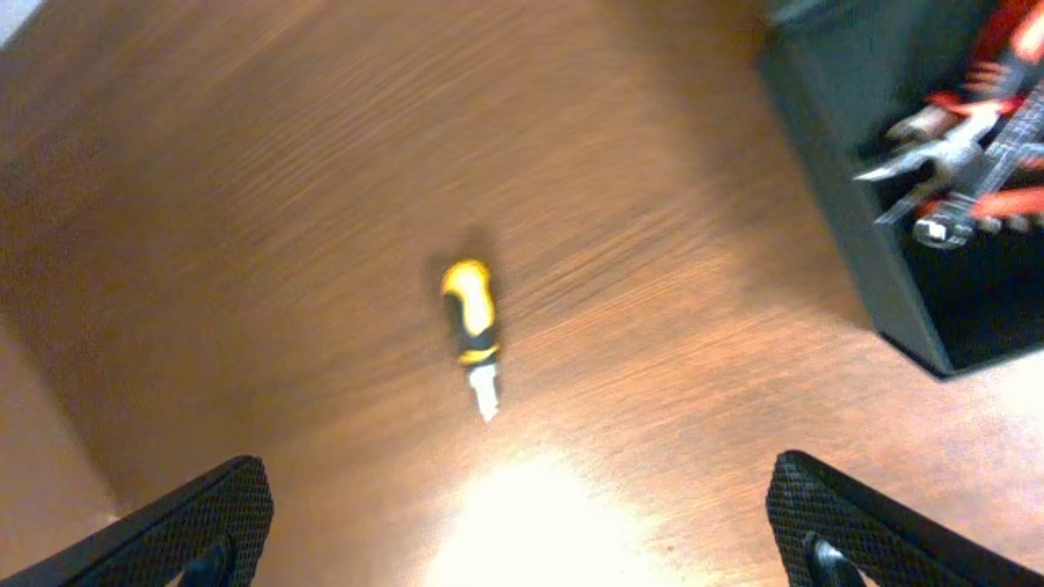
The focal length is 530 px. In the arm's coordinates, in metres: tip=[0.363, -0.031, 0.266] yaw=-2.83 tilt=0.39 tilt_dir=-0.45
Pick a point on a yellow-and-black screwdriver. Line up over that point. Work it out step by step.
Yellow-and-black screwdriver: pixel (465, 279)
Spot straight below the gripper: (639, 271)
Error right in the picture: about -0.113 m
Error up in the picture: about -0.007 m
Picture right, in the arm's axes = (cos(yaw), sin(yaw)) = (cos(-2.83), sin(-2.83)) = (-0.952, -0.307)
Picture up, in the arm's axes = (-sin(yaw), cos(yaw)) = (0.307, -0.952)
Move = error right * picture right + error up * picture up = -0.113 * (-0.952, -0.307) + (-0.007) * (0.307, -0.952) = (0.105, 0.041) m
New position = tip + move = (0.363, -0.031) + (0.105, 0.041) = (0.468, 0.010) m
Length of the move = sqrt(0.105^2 + 0.041^2) = 0.113 m
Lined up to begin with (within 0.02 m)? 0.113 >= 0.02, so no
